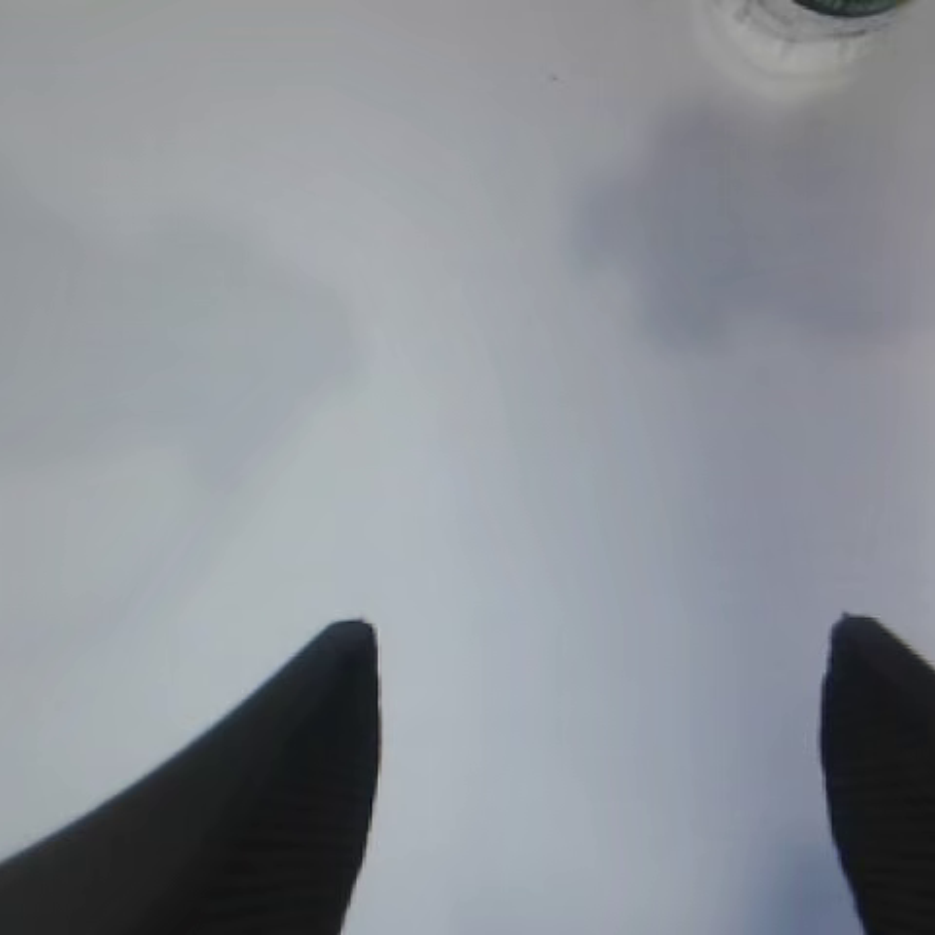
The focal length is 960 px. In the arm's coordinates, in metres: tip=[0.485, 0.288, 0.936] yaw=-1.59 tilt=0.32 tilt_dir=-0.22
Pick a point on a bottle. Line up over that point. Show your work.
Bottle: pixel (785, 37)
Where the gripper would land: (558, 514)
Error right in the picture ~ 0.063 m
Error up in the picture ~ 0.137 m
Picture right, in the arm's axes = (cos(yaw), sin(yaw)) = (cos(-1.59), sin(-1.59)) = (-0.019, -1.000)
Picture up, in the arm's axes = (-sin(yaw), cos(yaw)) = (1.000, -0.019)
Move = error right * picture right + error up * picture up = 0.063 * (-0.019, -1.000) + 0.137 * (1.000, -0.019) = (0.136, -0.066) m
New position = tip + move = (0.485, 0.288) + (0.136, -0.066) = (0.621, 0.222) m
Length of the move = sqrt(0.136**2 + (-0.066)**2) = 0.151 m
Already lined up (within 0.02 m)? 0.151 >= 0.02, so no
